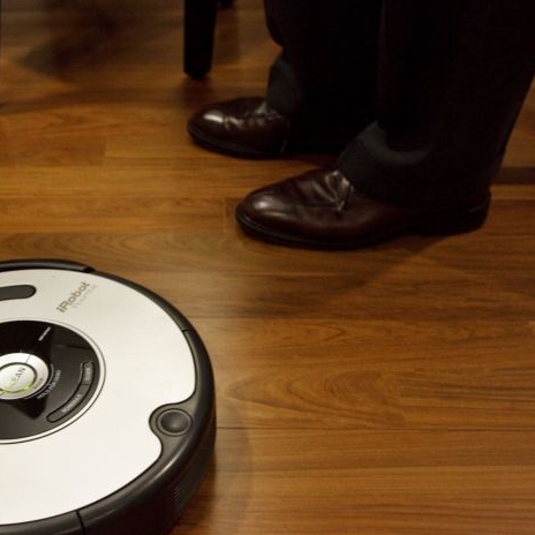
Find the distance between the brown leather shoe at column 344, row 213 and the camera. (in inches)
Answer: 50.4 in
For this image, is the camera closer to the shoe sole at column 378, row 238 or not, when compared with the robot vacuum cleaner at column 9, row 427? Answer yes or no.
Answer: no
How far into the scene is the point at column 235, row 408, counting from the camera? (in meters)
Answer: 1.068 m
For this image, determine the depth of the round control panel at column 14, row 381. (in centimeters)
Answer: 95.7 cm
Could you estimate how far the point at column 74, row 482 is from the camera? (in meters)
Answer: 0.888 m
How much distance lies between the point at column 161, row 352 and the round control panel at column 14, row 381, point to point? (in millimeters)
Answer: 130 mm
